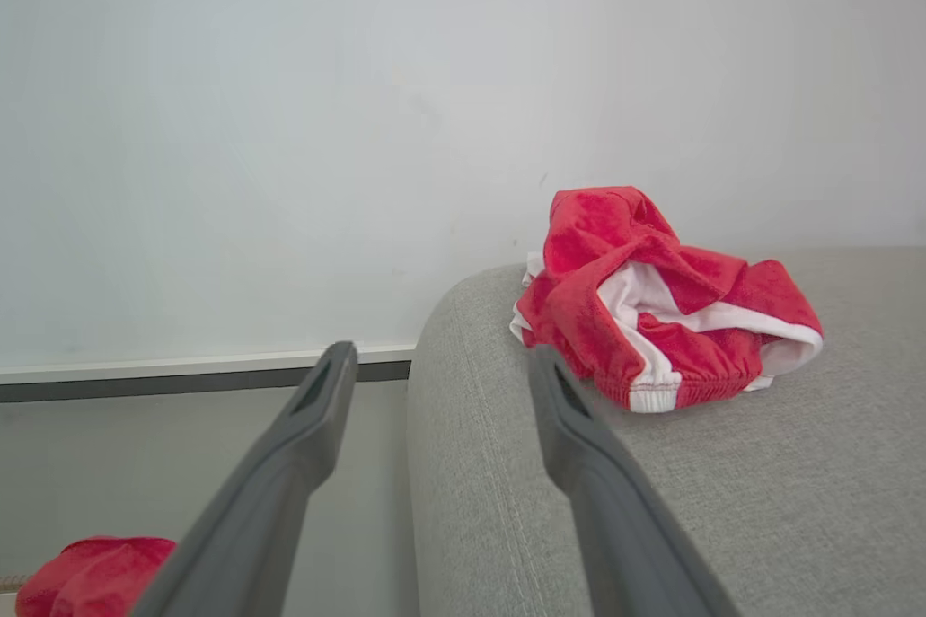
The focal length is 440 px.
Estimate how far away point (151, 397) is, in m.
0.703
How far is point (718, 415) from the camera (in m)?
0.224
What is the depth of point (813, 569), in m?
0.162
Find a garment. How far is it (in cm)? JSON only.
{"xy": [675, 321], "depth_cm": 22.8}
